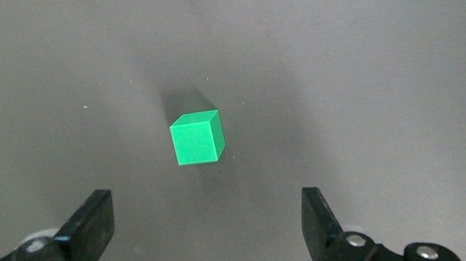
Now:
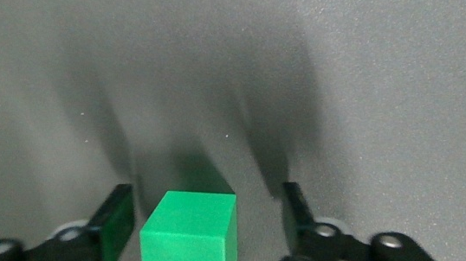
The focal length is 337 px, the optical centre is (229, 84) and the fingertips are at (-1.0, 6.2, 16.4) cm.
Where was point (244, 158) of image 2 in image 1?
[219, 89]
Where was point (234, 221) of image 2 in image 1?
[217, 119]
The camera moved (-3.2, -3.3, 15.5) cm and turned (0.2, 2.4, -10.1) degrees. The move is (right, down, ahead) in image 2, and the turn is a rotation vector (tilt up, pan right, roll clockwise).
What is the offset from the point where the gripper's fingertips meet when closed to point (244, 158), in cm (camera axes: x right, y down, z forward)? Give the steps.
In image 1: (219, 89)
Lens distortion: small
Without the rotation = (219, 89) rotated by (-0.2, -2.4, 10.1) degrees = (204, 87)
Parallax in y = 87 − 158 = -71 px
Pixels from centre = 87 − 84 = 3 px
Depth = (focal length × move down − pixels from centre × move ahead) ÷ parallax = (337 × (-3.3) − 3 × 15.5) ÷ (-71) = (-1112.1 − 46.5) ÷ (-71) = -1158.6 ÷ (-71) = 16.3 cm
Right of the camera = (x − centre x) × depth ÷ focal length = (244 − 229) × 16.3 ÷ 337 = 0.7 cm
Down from the camera = (y − centre y) × depth ÷ focal length = (158 − 84) × 16.3 ÷ 337 = 3.6 cm
Offset = (right, down, depth) − fingertips = (0.7, 3.6, 16.3) − (-1.0, 6.2, 16.4) = (1.7, -2.6, -0.1) cm
Between the fingers? no
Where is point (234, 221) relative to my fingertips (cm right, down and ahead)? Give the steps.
In image 1: (217, 119)
Lens distortion: small
Without the rotation = (217, 119) rotated by (-0.2, -2.4, 10.1) degrees = (197, 116)
Parallax in y = 116 − 221 = -105 px
Pixels from centre = 116 − 84 = 32 px
Depth = (focal length × move down − pixels from centre × move ahead) ÷ parallax = (337 × (-3.3) − 32 × 15.5) ÷ (-105) = (-1112.1 − 496) ÷ (-105) = -1608.1 ÷ (-105) = 15.3 cm
Right of the camera = (x − centre x) × depth ÷ focal length = (234 − 229) × 15.3 ÷ 337 = 0.2 cm
Down from the camera = (y − centre y) × depth ÷ focal length = (221 − 84) × 15.3 ÷ 337 = 6.2 cm
Offset = (right, down, depth) − fingertips = (0.2, 6.2, 15.3) − (-1.0, 6.2, 16.4) = (1.2, 0.0, -1.1) cm
Between the fingers? yes
